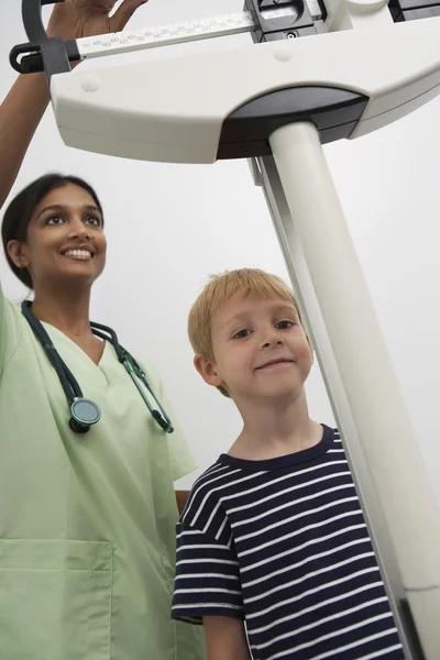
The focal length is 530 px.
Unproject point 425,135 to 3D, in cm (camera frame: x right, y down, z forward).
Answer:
(37, -35, 95)

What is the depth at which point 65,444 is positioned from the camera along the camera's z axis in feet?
2.02

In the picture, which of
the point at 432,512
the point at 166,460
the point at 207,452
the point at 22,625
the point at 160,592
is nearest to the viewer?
the point at 432,512

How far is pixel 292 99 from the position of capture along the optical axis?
40cm

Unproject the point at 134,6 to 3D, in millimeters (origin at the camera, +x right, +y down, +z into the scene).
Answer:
(-98, -372, 613)

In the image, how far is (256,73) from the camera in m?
0.40

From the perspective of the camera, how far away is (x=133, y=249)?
99 centimetres

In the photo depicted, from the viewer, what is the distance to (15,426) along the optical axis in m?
0.59

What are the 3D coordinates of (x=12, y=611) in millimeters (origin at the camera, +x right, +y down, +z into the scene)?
(-198, 268, 509)

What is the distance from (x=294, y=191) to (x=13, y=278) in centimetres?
70

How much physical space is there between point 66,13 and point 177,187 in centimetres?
44

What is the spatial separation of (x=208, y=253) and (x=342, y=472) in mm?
516

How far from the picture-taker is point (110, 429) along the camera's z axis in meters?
0.66

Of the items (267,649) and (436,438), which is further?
(436,438)

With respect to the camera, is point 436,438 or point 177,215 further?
point 177,215

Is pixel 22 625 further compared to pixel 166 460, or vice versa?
pixel 166 460

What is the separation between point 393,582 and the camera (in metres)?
0.34

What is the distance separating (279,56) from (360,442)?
0.97 ft

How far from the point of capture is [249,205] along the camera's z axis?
3.34ft

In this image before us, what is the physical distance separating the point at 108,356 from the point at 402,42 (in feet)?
1.78

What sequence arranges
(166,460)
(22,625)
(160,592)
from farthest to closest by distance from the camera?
1. (166,460)
2. (160,592)
3. (22,625)

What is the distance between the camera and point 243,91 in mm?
393

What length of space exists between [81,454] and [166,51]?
87 centimetres
